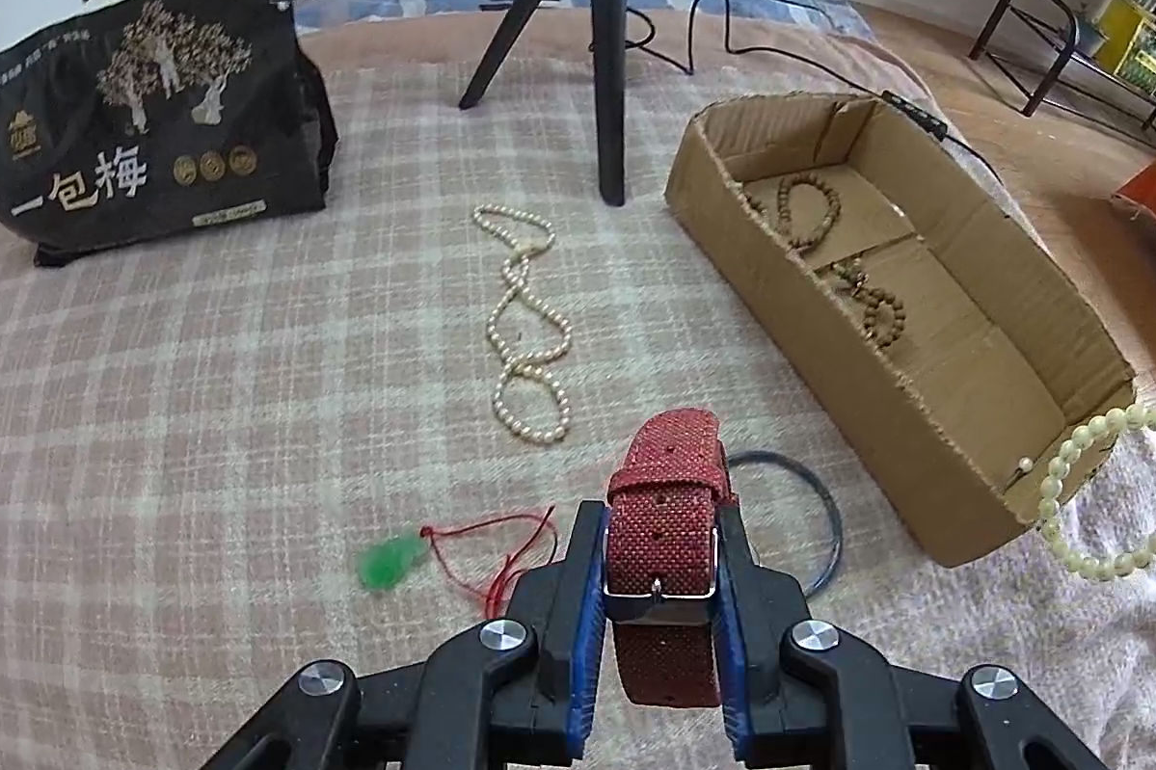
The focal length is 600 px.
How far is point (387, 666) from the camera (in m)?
0.182
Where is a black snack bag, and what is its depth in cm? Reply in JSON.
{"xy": [177, 108], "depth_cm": 20.6}
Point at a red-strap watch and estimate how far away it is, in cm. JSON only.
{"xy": [670, 487], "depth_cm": 10.7}
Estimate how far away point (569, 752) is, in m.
0.065
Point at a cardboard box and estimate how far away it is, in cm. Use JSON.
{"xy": [1002, 357], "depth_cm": 32.0}
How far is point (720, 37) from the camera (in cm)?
47.8
